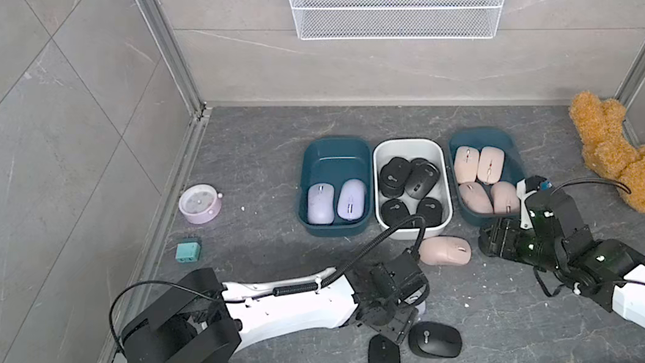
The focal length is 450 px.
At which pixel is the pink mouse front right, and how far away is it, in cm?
(472, 194), 100.4 cm
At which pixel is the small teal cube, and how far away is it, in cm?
(184, 252), 93.5 cm
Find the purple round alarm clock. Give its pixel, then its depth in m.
(200, 204), 1.004 m
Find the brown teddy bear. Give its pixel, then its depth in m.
(644, 177), 0.964 m
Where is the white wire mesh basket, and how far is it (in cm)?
(332, 3), 90.2 cm
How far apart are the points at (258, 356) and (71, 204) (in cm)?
43.2
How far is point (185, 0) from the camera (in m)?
1.020
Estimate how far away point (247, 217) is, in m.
1.015
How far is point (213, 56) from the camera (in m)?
1.150
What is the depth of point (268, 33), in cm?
108.8
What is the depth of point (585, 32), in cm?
109.6
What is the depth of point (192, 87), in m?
1.208
